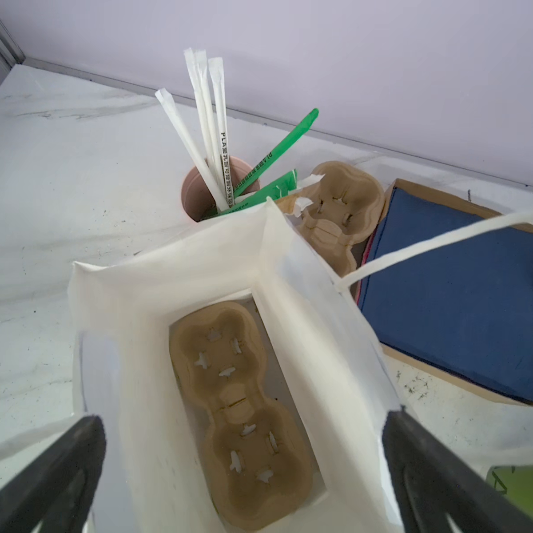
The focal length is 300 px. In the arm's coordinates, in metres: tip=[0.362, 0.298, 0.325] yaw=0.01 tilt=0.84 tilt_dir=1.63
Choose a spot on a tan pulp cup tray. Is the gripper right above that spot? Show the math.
Tan pulp cup tray: at (253, 447)
Spot straight below the gripper: (249, 396)
Offset right in the image ≈ 0.004 m
Offset up in the image ≈ -0.049 m
Image right, in the arm's axes = (cos(yaw), sin(yaw)) = (cos(0.01), sin(0.01)) = (1.000, 0.010)
Image up, in the arm's axes = (-sin(yaw), cos(yaw)) = (-0.010, 1.000)
Move = offset right * image right + offset up * image up = 0.004 * (1.000, 0.010) + (-0.049) * (-0.010, 1.000) = (0.004, -0.049) m
Target = tip + move = (0.362, 0.298) + (0.004, -0.049) = (0.366, 0.249) m
Length of the move = sqrt(0.004^2 + (-0.049)^2) = 0.049 m
Lined up (within 0.02 m)? 0.049 >= 0.02, so no
